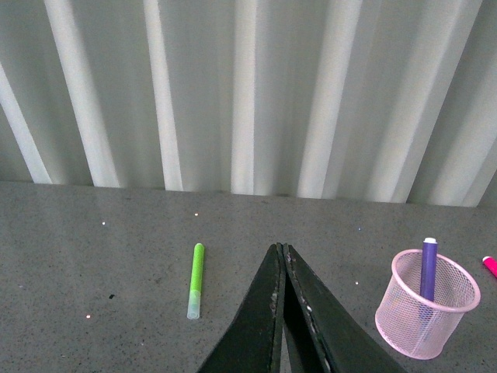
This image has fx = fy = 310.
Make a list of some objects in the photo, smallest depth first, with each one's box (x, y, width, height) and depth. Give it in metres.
1. pink mesh cup: [375, 249, 106, 111], 0.340 m
2. purple marker: [420, 238, 17, 64], 0.363 m
3. green marker: [187, 243, 17, 76], 0.406 m

